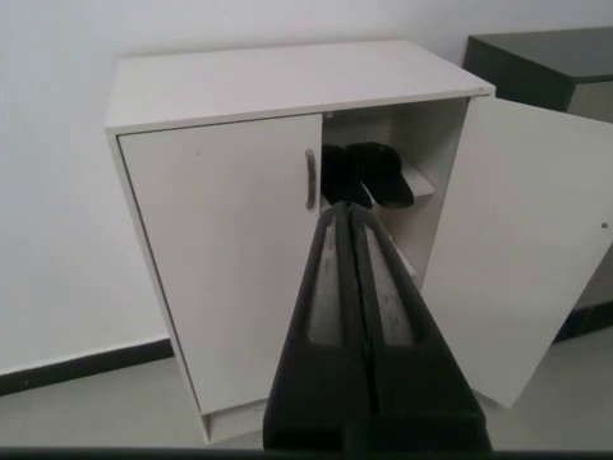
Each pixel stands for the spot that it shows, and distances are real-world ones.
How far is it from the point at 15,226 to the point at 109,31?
0.384m

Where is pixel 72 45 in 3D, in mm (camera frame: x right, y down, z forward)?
(-336, -265, 608)

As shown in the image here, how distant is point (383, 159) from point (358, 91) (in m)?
0.255

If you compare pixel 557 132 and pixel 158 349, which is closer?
pixel 557 132

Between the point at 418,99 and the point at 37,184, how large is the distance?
2.046 ft

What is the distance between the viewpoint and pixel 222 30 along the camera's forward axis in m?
0.651

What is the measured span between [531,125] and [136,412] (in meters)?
0.957

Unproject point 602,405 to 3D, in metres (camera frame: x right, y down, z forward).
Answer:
(0.800, 0.475, 1.108)

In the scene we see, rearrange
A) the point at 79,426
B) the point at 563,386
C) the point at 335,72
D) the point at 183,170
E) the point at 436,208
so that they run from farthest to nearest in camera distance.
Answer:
the point at 563,386, the point at 79,426, the point at 436,208, the point at 335,72, the point at 183,170

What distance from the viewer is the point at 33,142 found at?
669mm

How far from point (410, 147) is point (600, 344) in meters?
0.957

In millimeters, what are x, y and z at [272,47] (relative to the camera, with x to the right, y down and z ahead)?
(-56, -297, 689)

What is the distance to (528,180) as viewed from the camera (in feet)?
1.872

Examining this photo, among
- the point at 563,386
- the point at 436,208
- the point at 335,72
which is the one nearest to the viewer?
the point at 335,72

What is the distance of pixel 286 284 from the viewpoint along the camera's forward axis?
64.9cm

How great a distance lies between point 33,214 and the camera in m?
0.736

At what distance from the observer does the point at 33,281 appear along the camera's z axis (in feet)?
2.681

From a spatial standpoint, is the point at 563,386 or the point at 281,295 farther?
the point at 563,386

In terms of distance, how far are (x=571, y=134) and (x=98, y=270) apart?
2.741 ft

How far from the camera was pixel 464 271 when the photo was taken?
0.704 m

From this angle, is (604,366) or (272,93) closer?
(272,93)

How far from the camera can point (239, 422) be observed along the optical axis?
0.914m

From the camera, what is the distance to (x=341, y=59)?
61.8 cm
